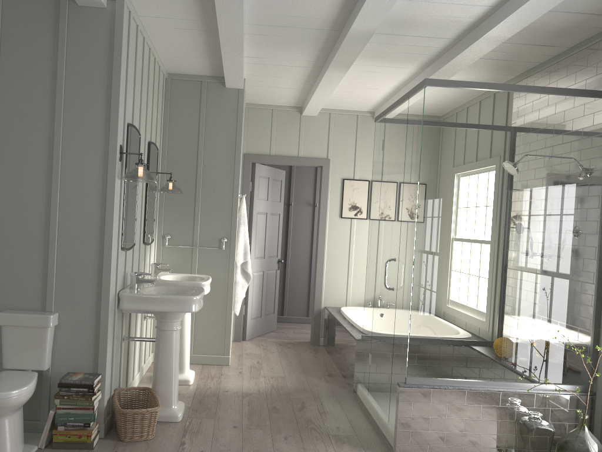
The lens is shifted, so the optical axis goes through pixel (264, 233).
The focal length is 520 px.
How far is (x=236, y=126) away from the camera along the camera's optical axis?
5020 millimetres

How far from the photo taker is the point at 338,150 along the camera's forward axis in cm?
610

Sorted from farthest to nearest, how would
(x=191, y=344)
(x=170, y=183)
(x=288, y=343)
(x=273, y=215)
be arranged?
(x=273, y=215) → (x=288, y=343) → (x=191, y=344) → (x=170, y=183)

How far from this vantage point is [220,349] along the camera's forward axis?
16.6ft

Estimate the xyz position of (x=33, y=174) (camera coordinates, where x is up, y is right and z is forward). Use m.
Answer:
(0.37, -1.43, 3.22)

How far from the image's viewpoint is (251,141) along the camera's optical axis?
238 inches

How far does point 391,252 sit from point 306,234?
12.2 feet

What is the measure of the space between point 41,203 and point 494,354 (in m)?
2.99

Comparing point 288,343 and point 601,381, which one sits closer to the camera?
point 601,381

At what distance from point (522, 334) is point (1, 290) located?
328cm

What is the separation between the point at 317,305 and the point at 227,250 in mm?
1601

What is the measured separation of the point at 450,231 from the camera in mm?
3249

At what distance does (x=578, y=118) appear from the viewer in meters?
3.26

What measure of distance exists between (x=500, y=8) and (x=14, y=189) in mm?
3152

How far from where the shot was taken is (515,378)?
3292 mm

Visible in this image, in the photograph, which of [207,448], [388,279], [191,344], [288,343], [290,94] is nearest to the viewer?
[207,448]

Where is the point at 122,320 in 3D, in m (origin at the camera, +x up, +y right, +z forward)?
(-0.61, -1.00, 3.67)

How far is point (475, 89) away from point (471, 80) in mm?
1558

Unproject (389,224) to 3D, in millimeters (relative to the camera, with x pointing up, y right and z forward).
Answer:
(71, 919, 3826)

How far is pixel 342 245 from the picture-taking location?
6.13 meters

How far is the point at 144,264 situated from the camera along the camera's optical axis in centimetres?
439

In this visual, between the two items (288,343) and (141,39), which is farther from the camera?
(288,343)

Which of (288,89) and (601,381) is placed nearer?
(601,381)
